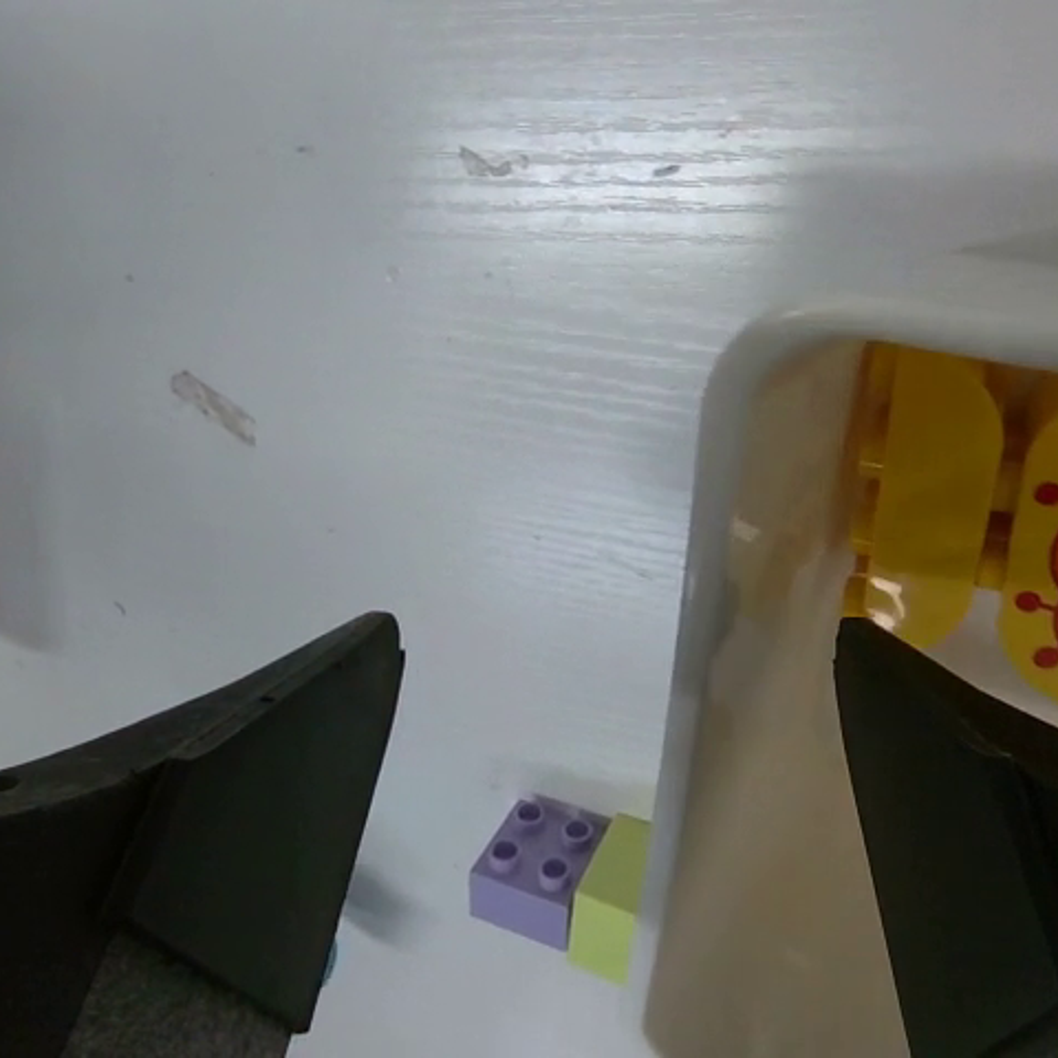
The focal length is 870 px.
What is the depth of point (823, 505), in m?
0.16
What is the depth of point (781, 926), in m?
0.17
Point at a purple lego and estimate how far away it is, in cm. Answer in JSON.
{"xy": [527, 871], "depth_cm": 24.9}
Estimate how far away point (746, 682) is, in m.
0.13
